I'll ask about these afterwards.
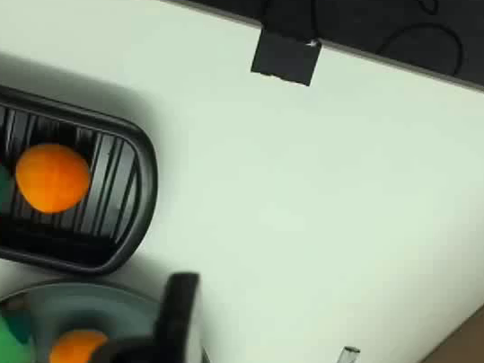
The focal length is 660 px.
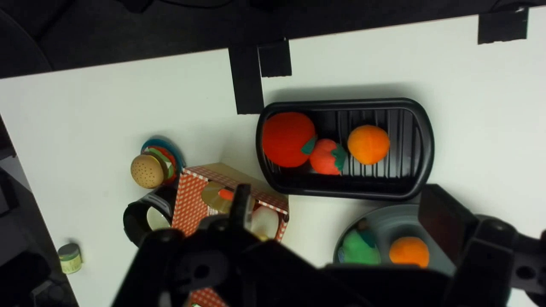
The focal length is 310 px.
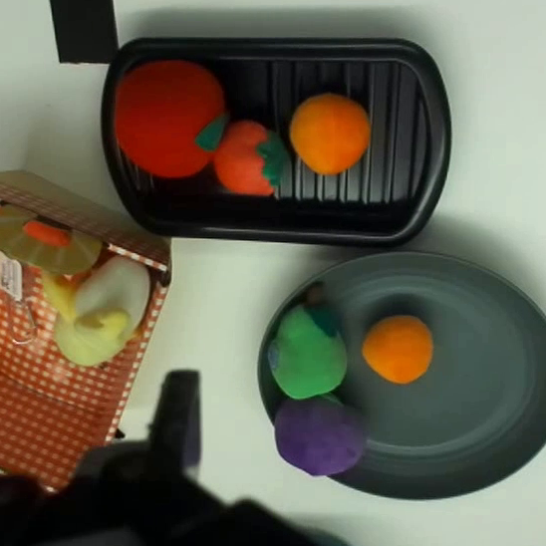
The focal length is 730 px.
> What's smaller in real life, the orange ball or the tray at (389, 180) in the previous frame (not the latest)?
orange ball
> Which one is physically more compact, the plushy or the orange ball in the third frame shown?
orange ball
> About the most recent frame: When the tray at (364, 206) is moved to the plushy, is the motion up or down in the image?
up
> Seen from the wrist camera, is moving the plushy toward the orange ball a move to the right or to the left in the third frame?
right
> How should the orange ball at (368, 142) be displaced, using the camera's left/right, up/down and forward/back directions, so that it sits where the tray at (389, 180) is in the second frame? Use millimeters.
44 to the right, 58 down, 40 forward
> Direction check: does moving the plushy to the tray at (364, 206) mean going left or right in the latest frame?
right
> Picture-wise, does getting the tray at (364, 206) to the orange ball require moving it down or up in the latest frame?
up
